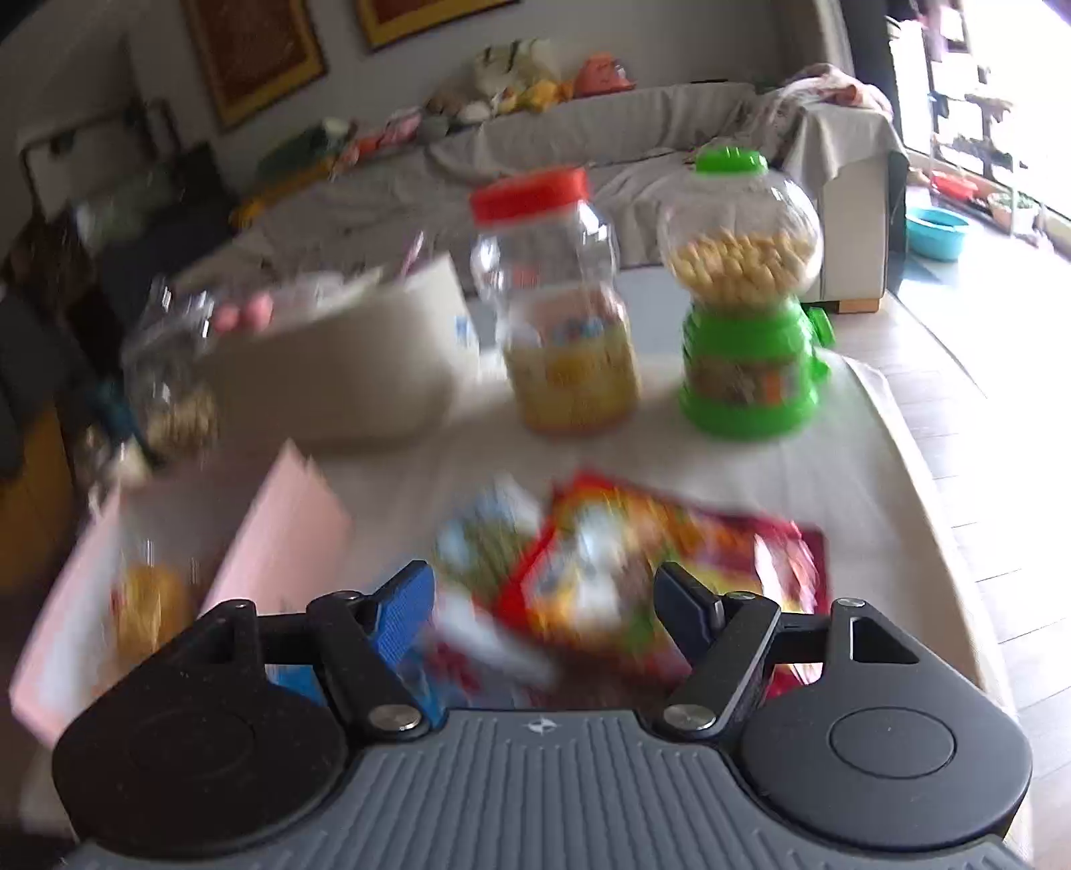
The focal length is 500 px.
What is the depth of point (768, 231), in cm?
20.4
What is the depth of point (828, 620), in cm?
8.1
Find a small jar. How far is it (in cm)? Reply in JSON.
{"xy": [544, 261], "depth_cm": 24.5}
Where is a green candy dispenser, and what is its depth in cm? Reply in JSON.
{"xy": [737, 231], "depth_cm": 21.1}
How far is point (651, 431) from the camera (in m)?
0.28
